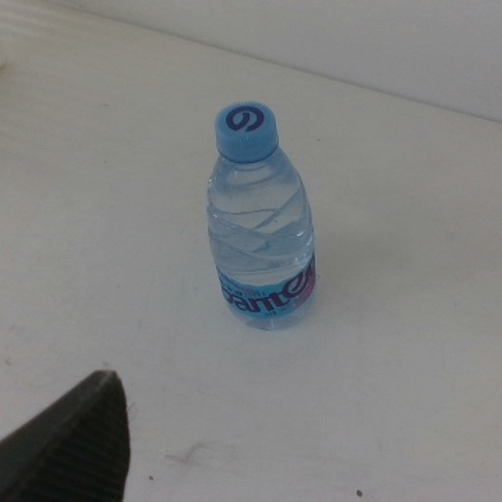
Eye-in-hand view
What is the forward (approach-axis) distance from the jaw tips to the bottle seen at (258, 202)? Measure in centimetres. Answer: 22.2 centimetres
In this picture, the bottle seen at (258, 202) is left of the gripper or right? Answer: left
